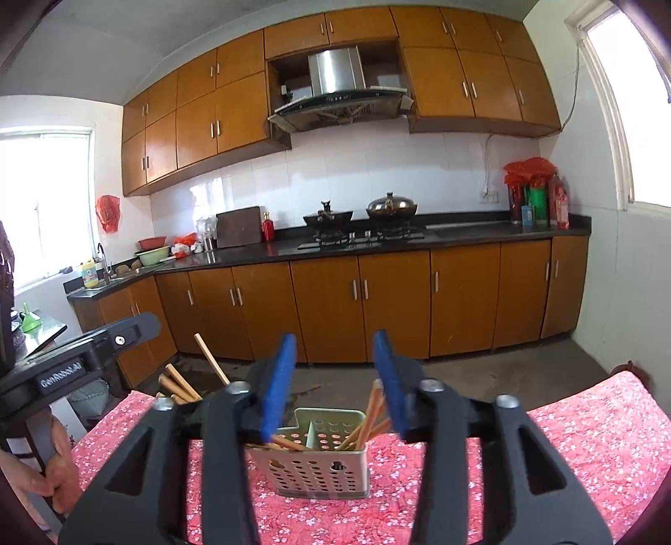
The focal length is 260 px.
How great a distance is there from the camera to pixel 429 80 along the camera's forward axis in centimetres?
118.9

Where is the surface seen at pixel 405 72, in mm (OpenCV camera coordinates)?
(456, -1298, 1268)

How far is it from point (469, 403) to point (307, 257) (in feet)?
4.407

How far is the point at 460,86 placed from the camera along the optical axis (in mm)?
1159

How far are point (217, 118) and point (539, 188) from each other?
2.321m

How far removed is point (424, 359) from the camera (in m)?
1.510

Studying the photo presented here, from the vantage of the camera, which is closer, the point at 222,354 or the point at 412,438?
the point at 412,438

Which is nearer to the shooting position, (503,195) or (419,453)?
(419,453)

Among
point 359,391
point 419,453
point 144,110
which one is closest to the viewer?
point 419,453

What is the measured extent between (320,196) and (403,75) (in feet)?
3.604

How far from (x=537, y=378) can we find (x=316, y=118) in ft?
6.997

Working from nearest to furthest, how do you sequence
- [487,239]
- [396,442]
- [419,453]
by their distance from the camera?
[419,453], [396,442], [487,239]

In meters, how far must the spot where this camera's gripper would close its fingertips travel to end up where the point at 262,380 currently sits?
0.049

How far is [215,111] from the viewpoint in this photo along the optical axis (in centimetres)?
144.0

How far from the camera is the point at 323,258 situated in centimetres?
138.1

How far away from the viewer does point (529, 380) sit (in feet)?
3.491

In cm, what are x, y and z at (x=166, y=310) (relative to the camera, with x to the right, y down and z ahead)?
(-132.4, 30.2, 171.0)

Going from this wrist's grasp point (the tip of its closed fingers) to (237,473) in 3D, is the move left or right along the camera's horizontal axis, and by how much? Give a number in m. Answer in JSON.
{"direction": "left", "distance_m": 0.026}

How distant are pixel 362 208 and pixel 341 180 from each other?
0.266 meters

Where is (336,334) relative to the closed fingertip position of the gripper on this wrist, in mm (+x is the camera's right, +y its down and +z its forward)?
(4, 329, 1371)

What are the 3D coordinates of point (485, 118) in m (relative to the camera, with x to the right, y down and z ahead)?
(0.939, -0.960, 1.201)

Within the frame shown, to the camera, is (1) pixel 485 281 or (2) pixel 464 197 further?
(2) pixel 464 197

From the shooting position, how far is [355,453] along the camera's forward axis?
20.8 cm

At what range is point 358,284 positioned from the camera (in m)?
1.389

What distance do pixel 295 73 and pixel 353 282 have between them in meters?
1.664

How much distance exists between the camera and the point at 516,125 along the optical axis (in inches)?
47.98

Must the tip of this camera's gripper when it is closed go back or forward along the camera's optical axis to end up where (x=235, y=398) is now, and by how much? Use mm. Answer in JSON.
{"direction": "back", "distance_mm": 54}
